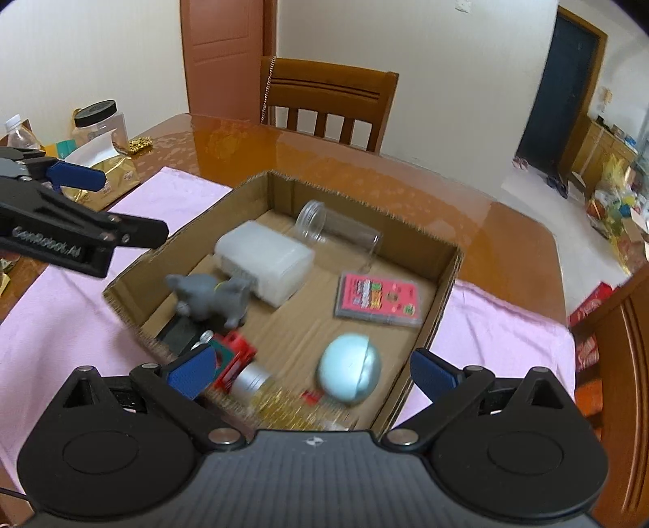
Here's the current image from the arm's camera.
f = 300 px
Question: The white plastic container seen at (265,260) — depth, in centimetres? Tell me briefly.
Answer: About 27.7 centimetres.

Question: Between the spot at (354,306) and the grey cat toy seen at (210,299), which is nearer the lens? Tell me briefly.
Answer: The grey cat toy seen at (210,299).

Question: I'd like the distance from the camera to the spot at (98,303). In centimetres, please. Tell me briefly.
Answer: Around 29.8 centimetres.

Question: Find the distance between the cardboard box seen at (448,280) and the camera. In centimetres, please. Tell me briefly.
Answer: Roughly 26.4 centimetres from the viewpoint.

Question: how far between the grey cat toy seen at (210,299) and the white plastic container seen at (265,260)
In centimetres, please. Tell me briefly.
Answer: roughly 6.2 centimetres

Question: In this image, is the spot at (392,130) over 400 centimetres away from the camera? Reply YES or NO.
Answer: NO

